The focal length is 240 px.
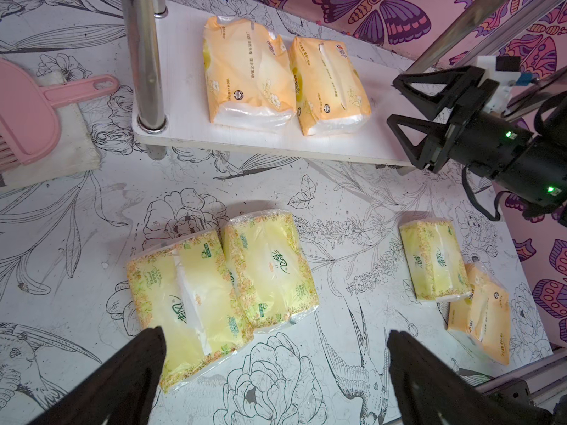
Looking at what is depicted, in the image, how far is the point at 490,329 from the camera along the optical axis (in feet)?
1.382

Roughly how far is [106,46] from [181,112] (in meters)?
0.176

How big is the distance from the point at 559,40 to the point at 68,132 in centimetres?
97.0

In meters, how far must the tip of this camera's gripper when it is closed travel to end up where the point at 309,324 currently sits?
0.257

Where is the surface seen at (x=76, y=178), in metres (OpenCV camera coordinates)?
(-0.239, -0.037, 0.268)

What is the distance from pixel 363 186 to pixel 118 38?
445 millimetres

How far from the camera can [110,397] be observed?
0.212ft

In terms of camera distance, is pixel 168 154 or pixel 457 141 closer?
pixel 457 141

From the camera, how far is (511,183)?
10.19 inches

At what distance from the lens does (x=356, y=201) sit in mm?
428

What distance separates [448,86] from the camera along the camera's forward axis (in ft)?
0.932

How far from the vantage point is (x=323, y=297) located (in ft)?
1.151

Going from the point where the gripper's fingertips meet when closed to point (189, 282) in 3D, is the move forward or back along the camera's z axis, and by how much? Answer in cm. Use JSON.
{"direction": "forward", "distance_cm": 14.9}

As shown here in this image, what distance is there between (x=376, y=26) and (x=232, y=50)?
0.498 m

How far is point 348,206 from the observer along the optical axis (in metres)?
0.418

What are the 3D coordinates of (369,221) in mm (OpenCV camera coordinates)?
(152, 15, 428)

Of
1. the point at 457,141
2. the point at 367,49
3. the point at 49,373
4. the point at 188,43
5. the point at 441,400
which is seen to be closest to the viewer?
the point at 441,400

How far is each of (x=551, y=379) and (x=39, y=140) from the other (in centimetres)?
92.5

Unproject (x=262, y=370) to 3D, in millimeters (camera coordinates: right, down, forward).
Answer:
(-26, 179, 292)

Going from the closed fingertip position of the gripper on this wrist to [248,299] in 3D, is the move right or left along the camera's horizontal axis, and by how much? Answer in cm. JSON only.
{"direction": "left", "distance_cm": 3.8}

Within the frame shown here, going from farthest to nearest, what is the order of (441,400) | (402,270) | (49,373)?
(402,270)
(49,373)
(441,400)

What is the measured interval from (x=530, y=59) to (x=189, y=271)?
893 millimetres

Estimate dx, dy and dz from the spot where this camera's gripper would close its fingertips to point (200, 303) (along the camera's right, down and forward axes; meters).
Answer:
(-0.082, 0.038, 0.148)

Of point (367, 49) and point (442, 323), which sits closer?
point (442, 323)

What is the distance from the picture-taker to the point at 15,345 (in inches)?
8.43

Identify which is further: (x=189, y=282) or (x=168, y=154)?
(x=168, y=154)

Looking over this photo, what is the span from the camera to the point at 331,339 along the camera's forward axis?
13.31 inches
